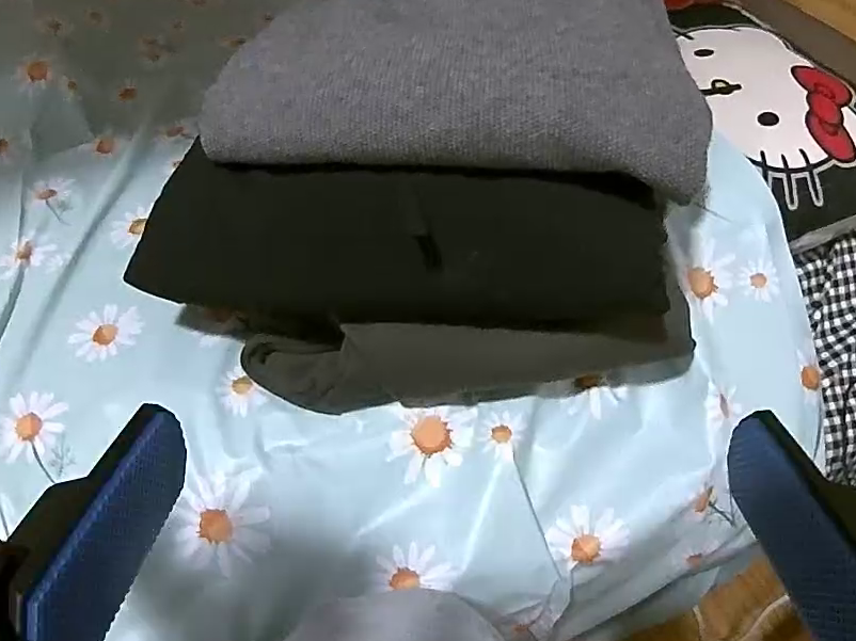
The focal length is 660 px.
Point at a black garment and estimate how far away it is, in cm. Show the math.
Position in the image: (344, 243)
Opposite edges: (394, 321), (406, 169)
Size in the image = sqrt((406 - 394)**2 + (321 - 169)**2) = 152 px
Physical size ~ 9.7 cm
Depth = focal length * physical size / size in the image = 660 * 9.7 / 152 = 42.1 cm
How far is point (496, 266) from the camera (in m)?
0.396
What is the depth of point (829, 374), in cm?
55.2
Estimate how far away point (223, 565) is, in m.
0.391
